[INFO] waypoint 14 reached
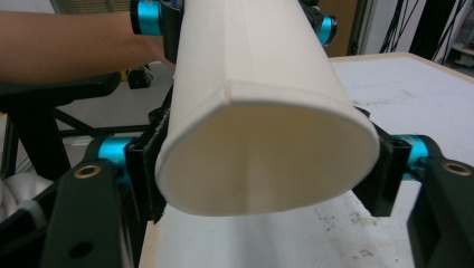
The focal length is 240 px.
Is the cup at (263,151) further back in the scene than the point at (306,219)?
No
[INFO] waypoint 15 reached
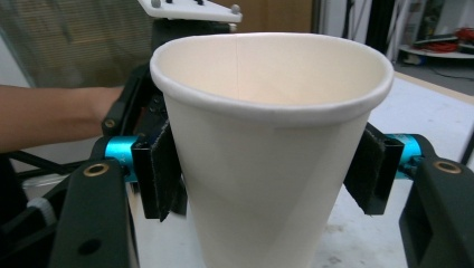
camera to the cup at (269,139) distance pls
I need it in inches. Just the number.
2.1
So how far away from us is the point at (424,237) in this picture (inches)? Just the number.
2.5
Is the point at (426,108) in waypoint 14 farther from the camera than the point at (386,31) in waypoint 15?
No
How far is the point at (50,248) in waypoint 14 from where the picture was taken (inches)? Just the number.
2.0
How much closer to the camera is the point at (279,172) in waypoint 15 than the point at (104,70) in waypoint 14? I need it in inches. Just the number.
9.7
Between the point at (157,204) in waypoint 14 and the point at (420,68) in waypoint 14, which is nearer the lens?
point at (157,204) in waypoint 14
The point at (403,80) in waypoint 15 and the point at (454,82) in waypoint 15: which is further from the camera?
point at (454,82) in waypoint 15
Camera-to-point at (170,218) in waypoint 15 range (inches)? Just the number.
9.7
